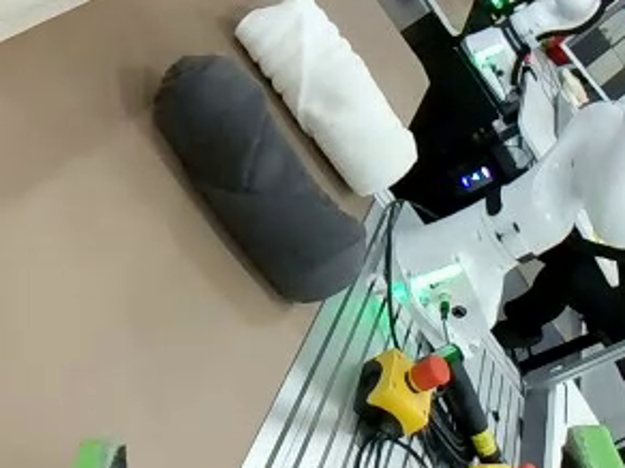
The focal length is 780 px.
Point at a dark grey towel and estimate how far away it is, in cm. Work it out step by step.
Pixel: (305, 246)
Opposite edges: (176, 65), (340, 292)
Span in the image = √((340 - 176)² + (292 - 65)²) = 280 px
Actual span ≈ 21.1 cm
Distance from the camera = focal length · actual span / span in the image = 780 · 21.1 / 280 = 58.8 cm
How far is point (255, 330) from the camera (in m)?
0.563
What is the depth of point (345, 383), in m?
0.895
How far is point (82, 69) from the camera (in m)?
0.532
